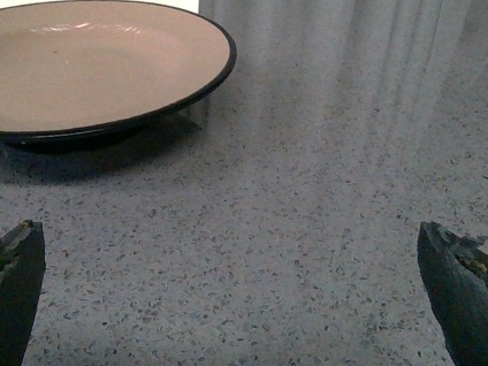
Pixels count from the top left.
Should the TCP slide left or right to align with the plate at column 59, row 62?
Left.

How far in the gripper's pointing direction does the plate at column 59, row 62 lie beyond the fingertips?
Approximately 10 inches.

